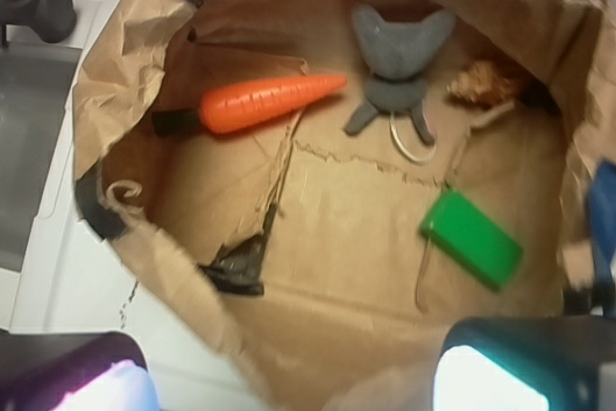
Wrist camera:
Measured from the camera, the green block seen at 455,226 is 22.8 cm away.
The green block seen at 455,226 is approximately 3.2 cm in width.
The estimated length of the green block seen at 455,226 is 6.5 cm.
